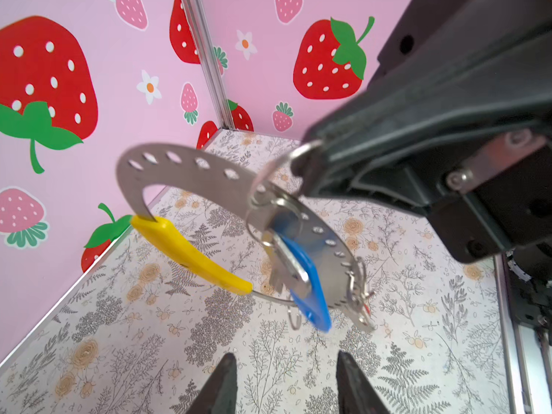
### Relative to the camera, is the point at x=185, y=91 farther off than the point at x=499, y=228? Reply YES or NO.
YES.

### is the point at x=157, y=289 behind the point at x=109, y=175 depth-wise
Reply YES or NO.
NO.

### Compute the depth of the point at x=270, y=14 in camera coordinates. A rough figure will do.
Approx. 24 in.

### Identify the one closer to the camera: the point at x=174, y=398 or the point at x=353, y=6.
The point at x=174, y=398.

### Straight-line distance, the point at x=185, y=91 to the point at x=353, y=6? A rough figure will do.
Approx. 18 in.

